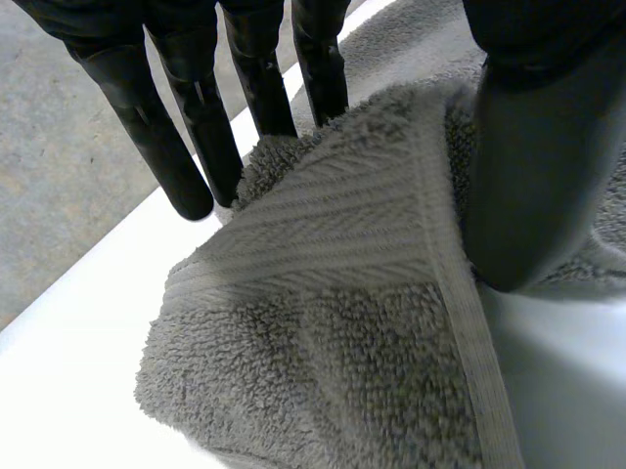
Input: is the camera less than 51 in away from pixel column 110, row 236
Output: yes
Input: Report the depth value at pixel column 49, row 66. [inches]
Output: 22.0
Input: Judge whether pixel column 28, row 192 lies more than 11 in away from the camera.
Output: yes
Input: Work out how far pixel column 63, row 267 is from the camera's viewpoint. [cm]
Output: 62.8
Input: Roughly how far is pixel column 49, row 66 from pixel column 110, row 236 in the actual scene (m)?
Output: 0.263
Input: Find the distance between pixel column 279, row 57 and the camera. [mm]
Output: 719
